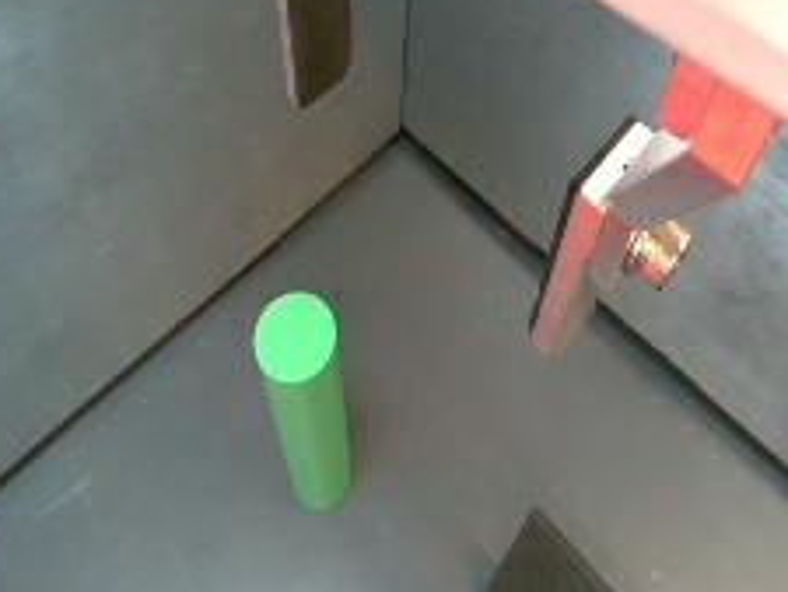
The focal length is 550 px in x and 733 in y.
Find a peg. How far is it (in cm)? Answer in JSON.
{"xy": [306, 397], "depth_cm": 21.6}
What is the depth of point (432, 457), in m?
0.301
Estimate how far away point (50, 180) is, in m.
0.293
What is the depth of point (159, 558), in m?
0.276
